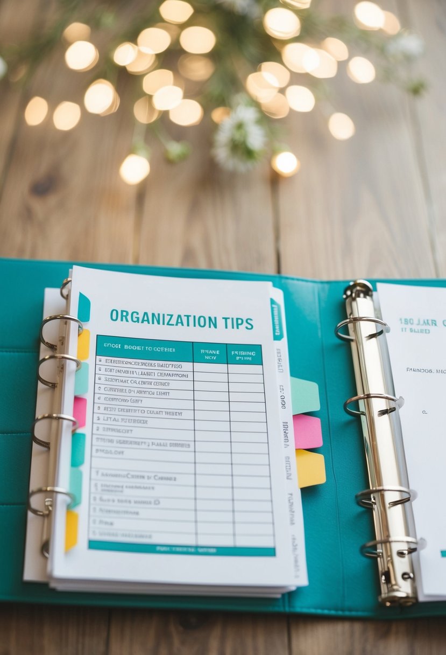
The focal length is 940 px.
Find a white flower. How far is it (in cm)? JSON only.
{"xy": [240, 139], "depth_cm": 71.0}
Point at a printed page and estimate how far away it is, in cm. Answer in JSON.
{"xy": [178, 437], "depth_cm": 57.7}
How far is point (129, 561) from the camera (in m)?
0.539
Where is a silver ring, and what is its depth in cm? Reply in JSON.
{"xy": [373, 396], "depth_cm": 59.4}
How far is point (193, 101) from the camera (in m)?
0.779
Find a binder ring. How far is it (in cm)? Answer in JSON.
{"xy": [380, 489], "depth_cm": 56.8}
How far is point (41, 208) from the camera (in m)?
0.716
